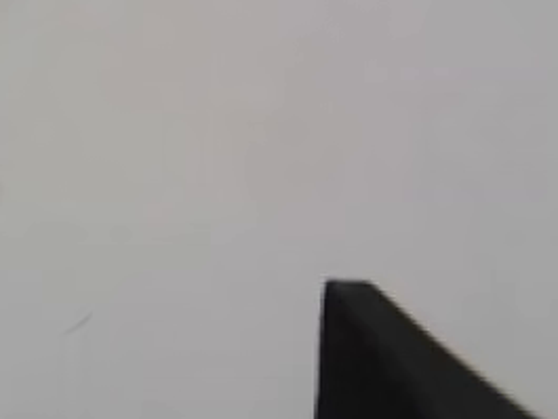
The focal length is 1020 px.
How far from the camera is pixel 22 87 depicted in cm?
33.9

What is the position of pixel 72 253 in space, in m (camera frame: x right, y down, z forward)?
(-0.062, 0.014, 0.309)

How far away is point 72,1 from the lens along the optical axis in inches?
14.38

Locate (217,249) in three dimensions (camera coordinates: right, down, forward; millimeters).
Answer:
(-19, 12, 318)

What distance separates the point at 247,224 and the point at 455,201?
2.76 inches

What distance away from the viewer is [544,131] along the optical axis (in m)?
0.37

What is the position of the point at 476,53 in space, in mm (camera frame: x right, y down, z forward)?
(71, -57, 381)

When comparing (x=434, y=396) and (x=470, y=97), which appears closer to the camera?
(x=434, y=396)

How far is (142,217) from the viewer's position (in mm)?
320

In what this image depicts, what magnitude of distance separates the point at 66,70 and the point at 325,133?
0.300 ft

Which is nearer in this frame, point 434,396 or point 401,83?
point 434,396

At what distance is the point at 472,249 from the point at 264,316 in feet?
0.24

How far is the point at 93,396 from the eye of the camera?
11.24 inches

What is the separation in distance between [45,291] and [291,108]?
0.11 m

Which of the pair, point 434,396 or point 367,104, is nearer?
point 434,396

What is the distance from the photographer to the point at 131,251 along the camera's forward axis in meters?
0.31

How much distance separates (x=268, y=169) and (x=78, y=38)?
0.08 meters

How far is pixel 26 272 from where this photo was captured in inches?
11.92

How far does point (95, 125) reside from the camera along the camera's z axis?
336 millimetres

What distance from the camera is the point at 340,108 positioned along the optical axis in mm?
358

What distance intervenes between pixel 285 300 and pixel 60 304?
67mm
